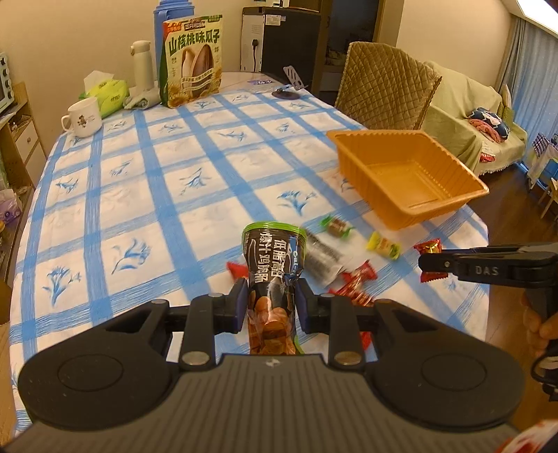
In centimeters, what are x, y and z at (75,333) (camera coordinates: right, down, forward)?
(-21.9, 12.6, 20.8)

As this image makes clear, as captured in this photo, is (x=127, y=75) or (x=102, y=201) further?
(x=127, y=75)

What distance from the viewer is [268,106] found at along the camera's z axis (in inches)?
25.67

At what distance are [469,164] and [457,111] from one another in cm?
90.8

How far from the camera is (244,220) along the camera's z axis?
0.351 metres

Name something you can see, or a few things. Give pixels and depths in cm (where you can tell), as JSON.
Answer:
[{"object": "small red foil candy", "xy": [430, 248]}, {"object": "tall dark green-rimmed snack packet", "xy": [274, 264], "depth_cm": 15.6}, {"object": "orange ribbed plastic tray", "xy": [408, 174], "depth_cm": 48.1}, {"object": "blue-checked tablecloth", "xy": [139, 194], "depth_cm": 37.2}]

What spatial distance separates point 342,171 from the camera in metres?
0.444

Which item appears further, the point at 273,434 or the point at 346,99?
the point at 346,99

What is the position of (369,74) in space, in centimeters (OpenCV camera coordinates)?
(41.2, -62.0, 92.3)

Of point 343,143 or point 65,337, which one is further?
point 343,143

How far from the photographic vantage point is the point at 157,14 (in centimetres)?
50.4

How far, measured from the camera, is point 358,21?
2210 millimetres

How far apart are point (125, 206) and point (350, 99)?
104.3 centimetres

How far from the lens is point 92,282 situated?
0.257 metres

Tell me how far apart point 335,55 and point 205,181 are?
347.2 centimetres

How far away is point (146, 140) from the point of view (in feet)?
1.616

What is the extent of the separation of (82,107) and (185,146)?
315 millimetres

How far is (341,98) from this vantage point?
1073mm
